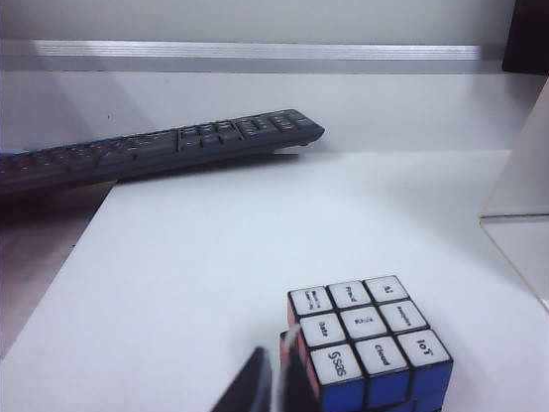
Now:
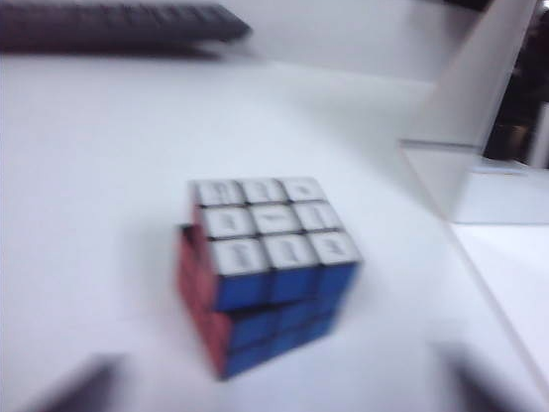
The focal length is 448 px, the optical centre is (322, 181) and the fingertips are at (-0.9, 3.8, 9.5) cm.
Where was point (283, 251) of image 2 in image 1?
[374, 356]
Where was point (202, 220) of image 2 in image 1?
[300, 329]
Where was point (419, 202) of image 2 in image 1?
[509, 280]
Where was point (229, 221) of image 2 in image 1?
[322, 329]
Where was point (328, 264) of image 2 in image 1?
[418, 366]
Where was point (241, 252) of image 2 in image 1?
[336, 360]
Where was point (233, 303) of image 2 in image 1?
[334, 410]
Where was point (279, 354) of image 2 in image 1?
out of view
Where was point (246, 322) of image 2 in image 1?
out of view
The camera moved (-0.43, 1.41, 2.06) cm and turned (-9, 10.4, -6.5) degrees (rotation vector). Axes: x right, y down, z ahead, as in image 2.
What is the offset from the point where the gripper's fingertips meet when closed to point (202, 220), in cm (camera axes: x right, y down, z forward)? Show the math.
In image 1: (300, 329)
Lens distortion: small
Corrected for the turn = (300, 329) rotated by (9, -10.4, 6.5) degrees = (207, 249)
Disparity in y = 249 − 220 = 29 px
Pixels from centre = 249 − 181 = 68 px
Depth = (focal length × move down − pixels from centre × move ahead) ÷ disparity = (448 × 1.41 − 68 × 2.06) ÷ 29 = (631.68 − 140.08) ÷ 29 = 491.6 ÷ 29 = 17.0 cm
Right of the camera = (x − centre x) × depth ÷ focal length = (202 − 322) × 17.0 ÷ 448 = -4.6 cm
Down from the camera = (y − centre y) × depth ÷ focal length = (220 − 181) × 17.0 ÷ 448 = 1.5 cm
Offset = (right, down, depth) − fingertips = (-4.6, 1.5, 17.0) − (-0.9, 3.8, 9.5) = (-3.7, -2.3, 7.5) cm
Between the fingers? no
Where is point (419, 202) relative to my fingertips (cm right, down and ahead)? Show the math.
In image 1: (509, 280)
Lens distortion: small
Corrected for the turn = (509, 280) rotated by (9, -10.4, 6.5) degrees = (409, 219)
Disparity in y = 219 − 202 = 17 px
Pixels from centre = 219 − 181 = 38 px
Depth = (focal length × move down − pixels from centre × move ahead) ÷ disparity = (448 × 1.41 − 38 × 2.06) ÷ 17 = (631.68 − 78.28) ÷ 17 = 553.4 ÷ 17 = 32.6 cm
Right of the camera = (x − centre x) × depth ÷ focal length = (419 − 322) × 32.6 ÷ 448 = 7.1 cm
Down from the camera = (y − centre y) × depth ÷ focal length = (202 − 181) × 32.6 ÷ 448 = 1.5 cm
Offset = (right, down, depth) − fingertips = (7.1, 1.5, 32.6) − (-0.9, 3.8, 9.5) = (8.0, -2.3, 23.1) cm
Between the fingers? no
